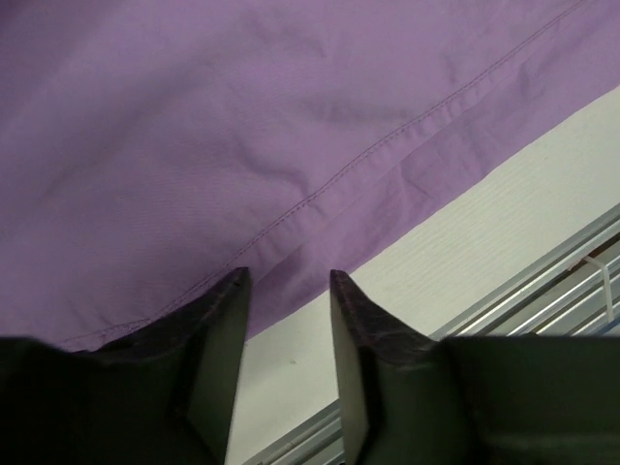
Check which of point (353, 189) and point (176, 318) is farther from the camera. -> point (353, 189)
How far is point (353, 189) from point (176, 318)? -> 98 mm
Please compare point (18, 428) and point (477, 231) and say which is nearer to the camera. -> point (18, 428)
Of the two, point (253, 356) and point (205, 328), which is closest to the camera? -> point (205, 328)
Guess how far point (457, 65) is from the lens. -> 156 mm
